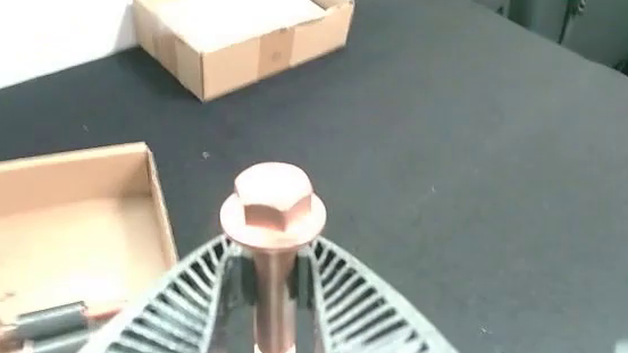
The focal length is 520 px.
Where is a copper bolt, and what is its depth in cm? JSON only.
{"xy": [273, 215], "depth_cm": 10.0}
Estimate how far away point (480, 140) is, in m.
0.500
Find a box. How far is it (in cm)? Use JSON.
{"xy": [209, 75], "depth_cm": 45.1}
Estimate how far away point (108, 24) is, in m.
0.482
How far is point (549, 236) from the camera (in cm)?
42.0
